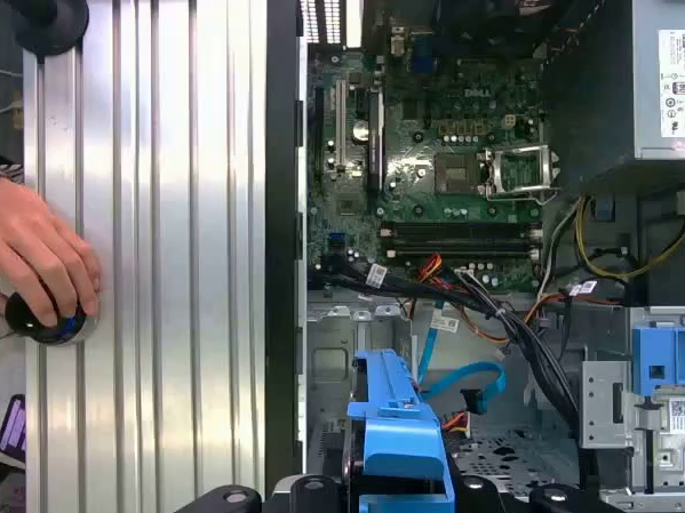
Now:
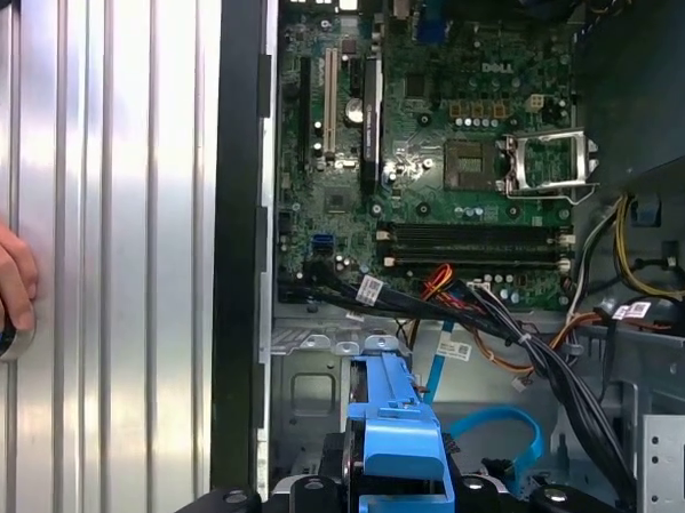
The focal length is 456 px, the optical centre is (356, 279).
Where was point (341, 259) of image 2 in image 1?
[352, 253]
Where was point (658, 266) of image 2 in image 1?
[613, 254]
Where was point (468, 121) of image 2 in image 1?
[454, 138]
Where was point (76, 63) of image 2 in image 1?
[128, 94]
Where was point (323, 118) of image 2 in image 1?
[334, 137]
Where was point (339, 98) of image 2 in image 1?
[347, 121]
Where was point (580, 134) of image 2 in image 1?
[545, 147]
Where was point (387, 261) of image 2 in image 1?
[389, 253]
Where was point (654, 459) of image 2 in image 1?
[591, 394]
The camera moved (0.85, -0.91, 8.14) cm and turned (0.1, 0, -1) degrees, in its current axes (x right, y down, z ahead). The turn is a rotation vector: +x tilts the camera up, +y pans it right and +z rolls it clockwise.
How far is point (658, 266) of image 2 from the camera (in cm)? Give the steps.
Same point in image 1: (613, 254)
Lens distortion: small
With the camera's turn undone = (613, 254) rotated by (-0.1, 0, 1) degrees = (613, 259)
Disparity in x = 613 - 658 = -45 px
Pixels from centre = 613 - 356 = 257 px
Depth = (focal length * move right - pixels from centre * move ahead) / disparity = (456 * 0.85 - 257 * 8.14) / (-45) = (387.6 - 2091.98) / (-45) = -1704.38 / (-45) = 37.9 cm
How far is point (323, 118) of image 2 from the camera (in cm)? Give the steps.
Same point in image 1: (334, 137)
Lens distortion: small
With the camera's turn undone = (334, 137) rotated by (-0.1, 0, 1) degrees = (336, 138)
Disparity in y = 138 - 118 = 20 px
Pixels from centre = 138 - 279 = -141 px
Depth = (focal length * move down - pixels from centre * move ahead) / disparity = (456 * (-0.91) - (-141) * 8.14) / 20 = (-414.96 - (-1147.74)) / 20 = 732.78 / 20 = 36.6 cm
